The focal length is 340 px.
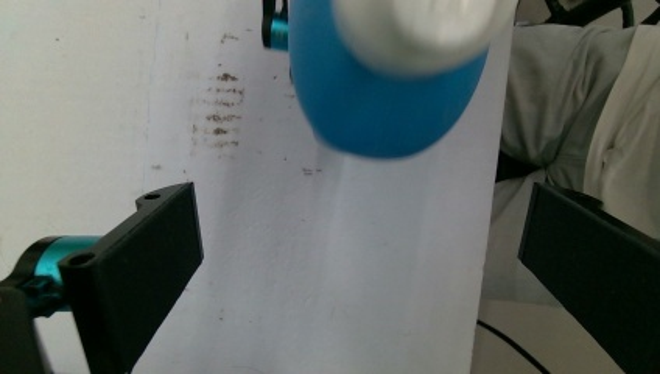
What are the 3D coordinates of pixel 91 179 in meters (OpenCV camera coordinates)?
(-0.200, -0.006, 0.280)

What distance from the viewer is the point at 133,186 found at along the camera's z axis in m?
0.282

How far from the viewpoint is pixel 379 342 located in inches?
11.55

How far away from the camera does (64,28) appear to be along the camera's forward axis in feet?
0.908

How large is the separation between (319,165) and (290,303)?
12.0 centimetres

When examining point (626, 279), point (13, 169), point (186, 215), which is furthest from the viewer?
point (13, 169)

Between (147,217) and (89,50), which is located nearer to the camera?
(147,217)

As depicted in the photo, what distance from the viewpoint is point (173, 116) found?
0.282m

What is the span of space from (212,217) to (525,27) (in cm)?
44.0

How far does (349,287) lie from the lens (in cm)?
29.1

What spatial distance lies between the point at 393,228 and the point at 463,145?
9.4 cm

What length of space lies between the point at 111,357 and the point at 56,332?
30.3cm

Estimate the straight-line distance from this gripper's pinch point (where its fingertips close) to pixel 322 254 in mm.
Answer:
184

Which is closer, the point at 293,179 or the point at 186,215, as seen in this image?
the point at 186,215

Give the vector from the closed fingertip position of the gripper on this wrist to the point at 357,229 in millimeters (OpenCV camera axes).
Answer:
(13, 29, 177)

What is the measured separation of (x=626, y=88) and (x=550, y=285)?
423 millimetres

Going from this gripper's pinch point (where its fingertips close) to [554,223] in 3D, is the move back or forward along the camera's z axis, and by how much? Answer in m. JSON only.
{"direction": "back", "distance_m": 0.027}

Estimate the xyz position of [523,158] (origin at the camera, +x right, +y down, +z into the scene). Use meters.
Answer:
(0.274, -0.041, 0.477)

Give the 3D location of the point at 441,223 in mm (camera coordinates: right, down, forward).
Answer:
(96, 32, 294)

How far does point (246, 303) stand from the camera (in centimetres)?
28.7

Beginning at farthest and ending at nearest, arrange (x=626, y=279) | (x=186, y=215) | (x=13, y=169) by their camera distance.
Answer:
1. (x=13, y=169)
2. (x=186, y=215)
3. (x=626, y=279)

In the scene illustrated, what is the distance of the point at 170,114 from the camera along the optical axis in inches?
11.10

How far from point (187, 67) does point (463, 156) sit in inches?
9.69

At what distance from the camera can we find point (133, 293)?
68 millimetres

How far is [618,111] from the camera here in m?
0.379

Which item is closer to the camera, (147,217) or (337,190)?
(147,217)

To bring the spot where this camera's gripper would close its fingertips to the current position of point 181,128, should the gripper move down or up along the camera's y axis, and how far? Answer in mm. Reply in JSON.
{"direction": "up", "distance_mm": 56}
